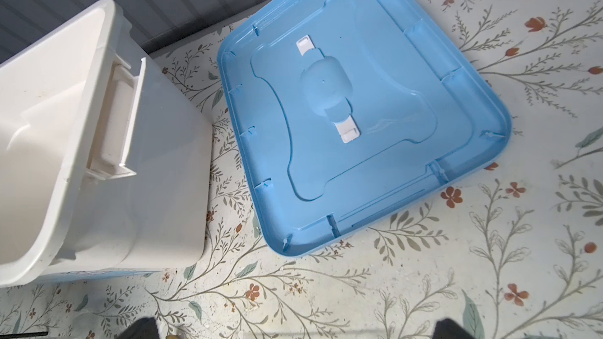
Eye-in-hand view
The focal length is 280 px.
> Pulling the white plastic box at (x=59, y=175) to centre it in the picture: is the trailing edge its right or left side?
left
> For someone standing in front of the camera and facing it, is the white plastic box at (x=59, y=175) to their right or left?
right
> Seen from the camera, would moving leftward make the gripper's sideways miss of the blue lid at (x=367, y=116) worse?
yes
